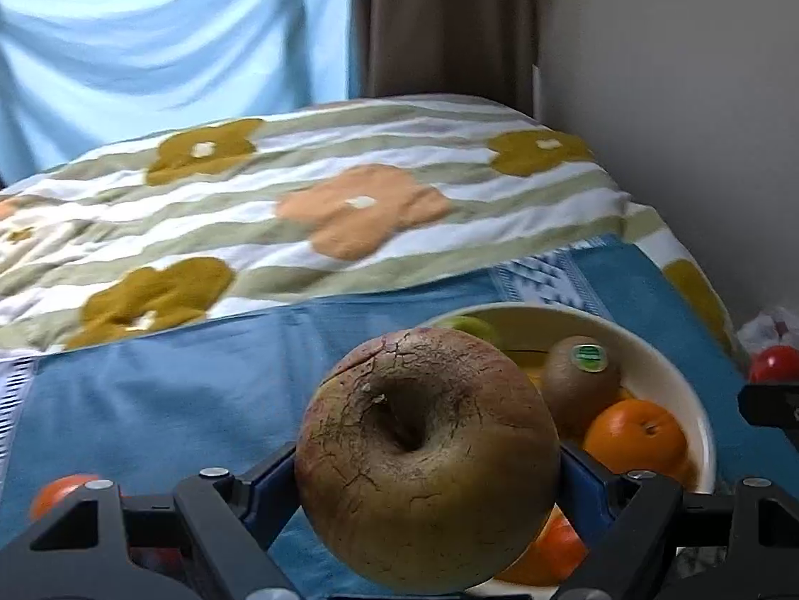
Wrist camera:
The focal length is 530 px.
If you ran np.fliplr on the photo, which side would the small red tomato seen at 778,364 appear on, right or left?
Left

Assuming x increases rightward, does the orange seen at 636,432 have a larger x-coordinate than the image's centre pixel?
Yes

If a spotlight crossed the photo starting at the right edge, would it light the blue cloth seen at 227,15 before or after lighting the centre?
After

